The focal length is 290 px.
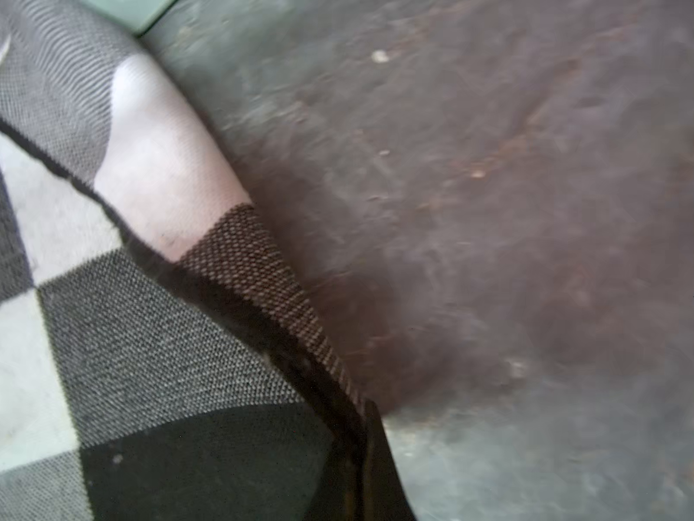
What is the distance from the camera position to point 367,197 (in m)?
0.13

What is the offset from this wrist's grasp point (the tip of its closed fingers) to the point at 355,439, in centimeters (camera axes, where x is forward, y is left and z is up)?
(-1.8, 0.1, 0.6)

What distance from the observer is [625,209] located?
0.12m

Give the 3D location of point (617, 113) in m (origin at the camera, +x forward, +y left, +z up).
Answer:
(0.116, -0.111, 0.056)

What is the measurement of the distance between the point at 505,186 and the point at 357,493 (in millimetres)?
117

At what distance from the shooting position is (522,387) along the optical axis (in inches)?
4.78

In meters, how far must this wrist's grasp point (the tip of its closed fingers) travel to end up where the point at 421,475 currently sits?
0.06

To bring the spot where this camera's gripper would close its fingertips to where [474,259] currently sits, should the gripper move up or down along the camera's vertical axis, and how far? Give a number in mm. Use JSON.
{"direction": "up", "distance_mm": 50}

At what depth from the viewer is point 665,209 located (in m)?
0.11

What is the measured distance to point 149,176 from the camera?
0.12m

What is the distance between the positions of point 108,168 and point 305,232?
83 millimetres

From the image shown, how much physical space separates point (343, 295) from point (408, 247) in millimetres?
35

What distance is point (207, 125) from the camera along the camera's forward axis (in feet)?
0.47

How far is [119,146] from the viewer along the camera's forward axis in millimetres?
123

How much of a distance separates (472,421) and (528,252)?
71 millimetres

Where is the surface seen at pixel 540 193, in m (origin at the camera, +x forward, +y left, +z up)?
(0.120, -0.082, 0.026)

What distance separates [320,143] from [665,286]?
154 millimetres

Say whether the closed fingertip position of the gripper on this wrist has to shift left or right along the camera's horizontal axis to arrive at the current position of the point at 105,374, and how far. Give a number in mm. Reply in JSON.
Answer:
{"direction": "left", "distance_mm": 94}

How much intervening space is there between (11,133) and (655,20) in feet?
0.90

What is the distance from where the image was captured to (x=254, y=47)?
0.14 metres

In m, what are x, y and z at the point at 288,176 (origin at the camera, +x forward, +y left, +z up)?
(0.137, 0.027, 0.037)

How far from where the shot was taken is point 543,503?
0.393ft
